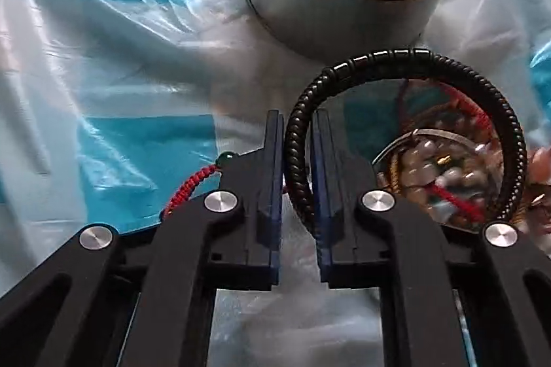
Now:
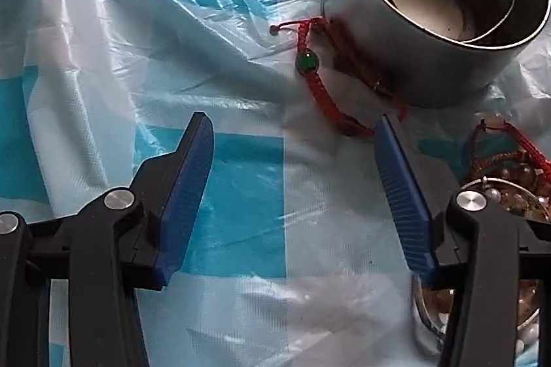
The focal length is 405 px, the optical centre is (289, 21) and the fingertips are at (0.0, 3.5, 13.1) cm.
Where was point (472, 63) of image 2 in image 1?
[391, 21]
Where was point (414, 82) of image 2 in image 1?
[337, 45]
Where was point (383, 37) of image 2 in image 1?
[302, 6]
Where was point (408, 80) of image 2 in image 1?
[330, 43]
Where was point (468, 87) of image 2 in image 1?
[392, 43]
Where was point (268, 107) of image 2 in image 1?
[195, 88]
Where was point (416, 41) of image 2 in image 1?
[335, 5]
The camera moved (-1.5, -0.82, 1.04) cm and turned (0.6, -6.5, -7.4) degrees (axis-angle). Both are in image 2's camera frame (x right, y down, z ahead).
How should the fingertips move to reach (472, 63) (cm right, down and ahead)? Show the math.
In image 1: (391, 21)
Lens distortion: too large to triangulate
Estimated depth ≈ 14.0 cm
Right of the camera ≈ 6.8 cm
Down from the camera ≈ 1.6 cm
Offset = (right, down, depth) - fingertips = (6.8, 1.6, 14.0) - (0.0, 3.5, 13.1) = (6.8, -1.9, 0.9) cm
Between the fingers? no
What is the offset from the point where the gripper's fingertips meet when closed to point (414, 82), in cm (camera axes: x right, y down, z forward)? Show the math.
In image 1: (337, 45)
Lens distortion: too large to triangulate
Estimated depth ≈ 15.6 cm
Right of the camera ≈ 5.0 cm
Down from the camera ≈ 2.5 cm
Offset = (right, down, depth) - fingertips = (5.0, 2.5, 15.6) - (0.0, 3.5, 13.1) = (5.0, -1.0, 2.5) cm
Between the fingers? no
